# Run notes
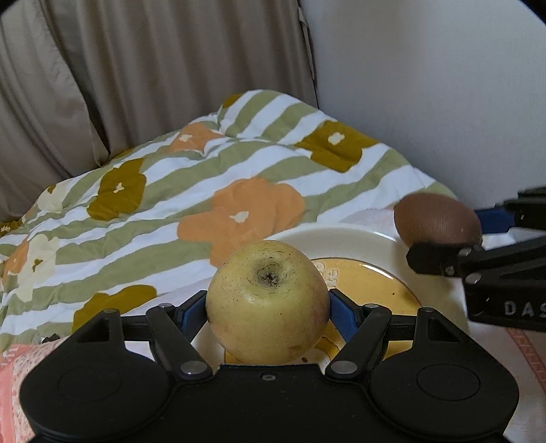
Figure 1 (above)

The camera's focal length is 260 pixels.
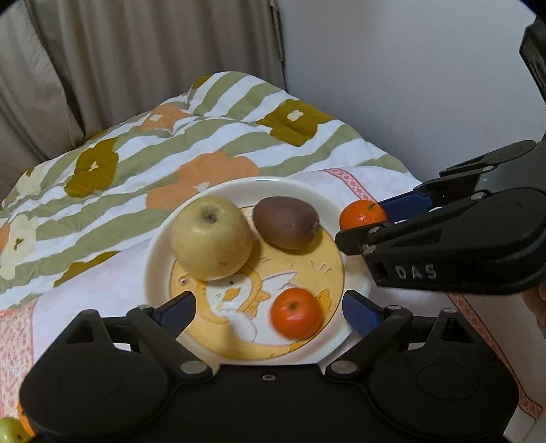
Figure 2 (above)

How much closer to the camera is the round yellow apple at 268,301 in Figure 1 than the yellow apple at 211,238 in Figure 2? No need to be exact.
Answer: 3 in
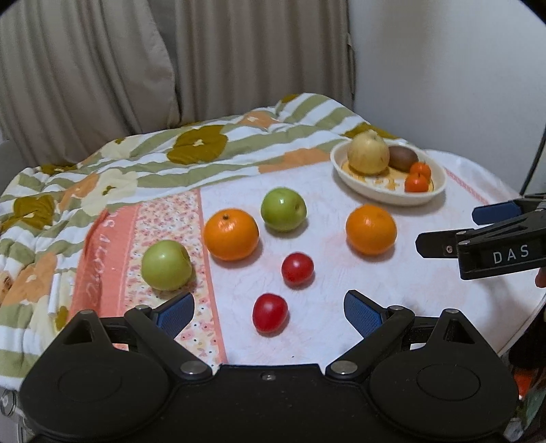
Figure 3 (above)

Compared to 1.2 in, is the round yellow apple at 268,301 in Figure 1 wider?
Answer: yes
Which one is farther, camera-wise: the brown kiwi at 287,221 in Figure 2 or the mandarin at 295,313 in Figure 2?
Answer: the brown kiwi
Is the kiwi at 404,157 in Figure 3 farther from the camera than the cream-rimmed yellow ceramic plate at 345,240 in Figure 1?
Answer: yes
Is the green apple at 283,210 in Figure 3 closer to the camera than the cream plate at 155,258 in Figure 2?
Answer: no
